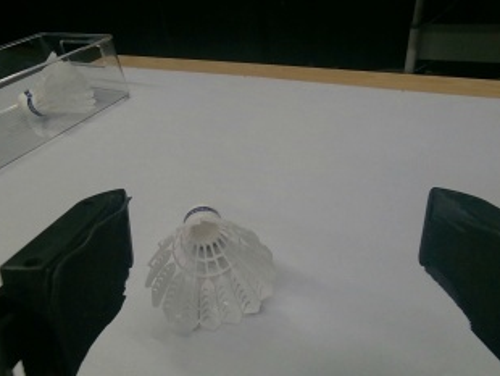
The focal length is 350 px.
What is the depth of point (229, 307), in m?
0.193
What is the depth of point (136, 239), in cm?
24.9
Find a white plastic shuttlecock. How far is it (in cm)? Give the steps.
Position in the image: (212, 268)
Edge pixels: (168, 320), (252, 231)
Apparent span = √((252 − 168)² + (320 − 231)²) = 122 px
True span ≈ 6.3 cm
Depth = focal length × true span / apparent span = 350 × 6.3 / 122 = 18.1 cm
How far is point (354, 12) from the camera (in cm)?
129.2
